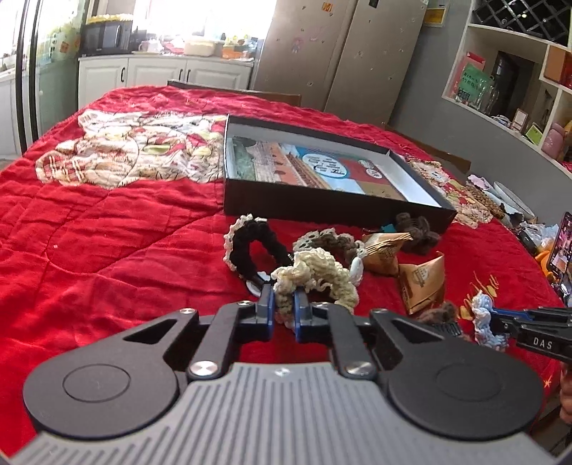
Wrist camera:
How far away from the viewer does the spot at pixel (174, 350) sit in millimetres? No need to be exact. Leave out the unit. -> 68
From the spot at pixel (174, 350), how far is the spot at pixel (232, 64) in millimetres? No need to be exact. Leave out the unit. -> 1905
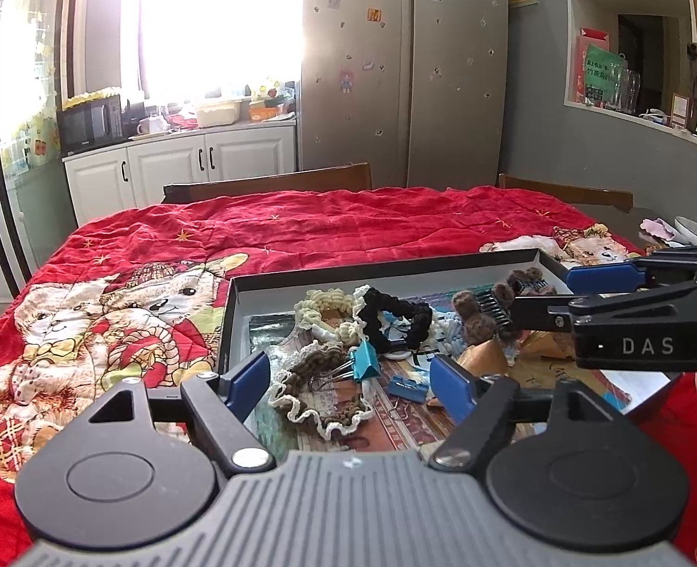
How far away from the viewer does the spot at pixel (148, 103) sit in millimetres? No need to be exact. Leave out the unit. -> 1588
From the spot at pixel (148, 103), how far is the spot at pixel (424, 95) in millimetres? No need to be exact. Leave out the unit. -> 1552
